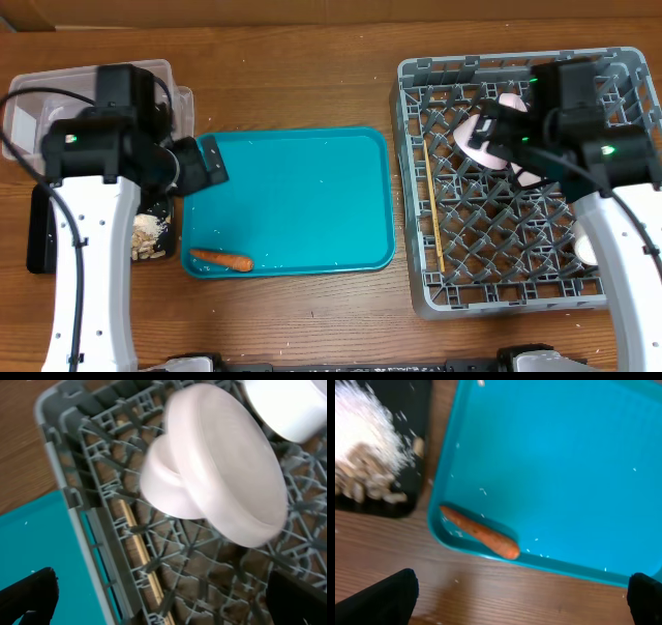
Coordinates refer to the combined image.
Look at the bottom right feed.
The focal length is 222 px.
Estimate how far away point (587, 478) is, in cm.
33.1
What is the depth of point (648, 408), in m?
0.318
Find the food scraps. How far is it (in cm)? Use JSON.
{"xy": [352, 448], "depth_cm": 27.0}
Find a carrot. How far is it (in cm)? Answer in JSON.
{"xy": [481, 531], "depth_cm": 30.4}
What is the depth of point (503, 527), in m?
0.331
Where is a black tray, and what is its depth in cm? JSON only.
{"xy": [422, 414], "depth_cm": 27.6}
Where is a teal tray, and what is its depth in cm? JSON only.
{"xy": [591, 461], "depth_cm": 32.5}
